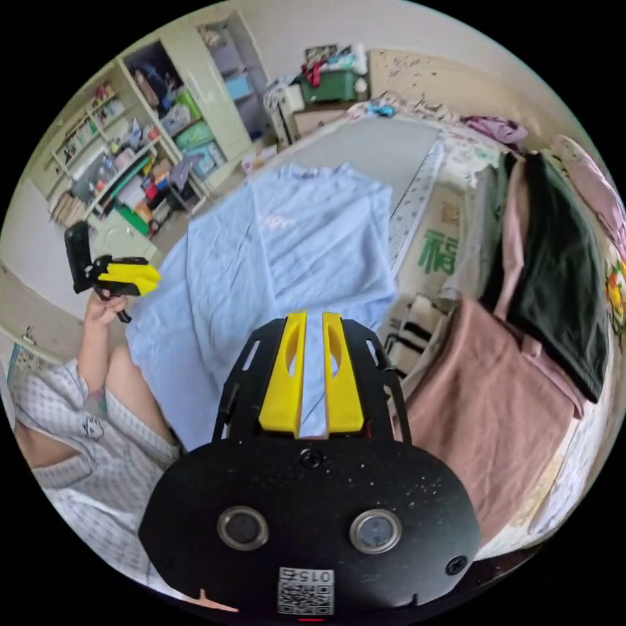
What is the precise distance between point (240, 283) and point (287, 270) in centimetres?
9.5

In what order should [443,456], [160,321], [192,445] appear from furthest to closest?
[160,321], [192,445], [443,456]

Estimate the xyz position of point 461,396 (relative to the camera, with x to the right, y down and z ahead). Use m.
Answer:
(0.178, 0.094, 0.160)

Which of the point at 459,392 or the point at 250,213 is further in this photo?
the point at 250,213

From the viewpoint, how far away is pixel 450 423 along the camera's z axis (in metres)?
0.156

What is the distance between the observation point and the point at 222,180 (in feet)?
5.551

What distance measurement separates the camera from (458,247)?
0.281 metres

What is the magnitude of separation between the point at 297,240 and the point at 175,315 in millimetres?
319

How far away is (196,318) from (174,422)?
0.221 m

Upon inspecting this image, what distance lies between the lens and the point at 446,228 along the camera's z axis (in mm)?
304

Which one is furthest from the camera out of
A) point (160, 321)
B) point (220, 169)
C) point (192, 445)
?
point (220, 169)

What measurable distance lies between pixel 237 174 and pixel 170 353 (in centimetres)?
231.2

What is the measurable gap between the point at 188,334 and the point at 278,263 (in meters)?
0.232

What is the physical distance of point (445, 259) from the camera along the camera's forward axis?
28.4 cm

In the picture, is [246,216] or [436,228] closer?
[436,228]

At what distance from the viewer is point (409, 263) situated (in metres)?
0.300

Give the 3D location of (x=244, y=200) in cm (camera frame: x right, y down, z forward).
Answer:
(-19.6, -34.9, 47.0)

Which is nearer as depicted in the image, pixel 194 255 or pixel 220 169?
pixel 194 255

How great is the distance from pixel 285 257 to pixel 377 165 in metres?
0.444

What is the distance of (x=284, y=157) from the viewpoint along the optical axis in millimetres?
605

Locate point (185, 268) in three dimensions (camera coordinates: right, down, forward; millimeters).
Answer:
(-328, -125, 409)

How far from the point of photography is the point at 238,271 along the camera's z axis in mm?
347

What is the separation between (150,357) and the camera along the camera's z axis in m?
0.326
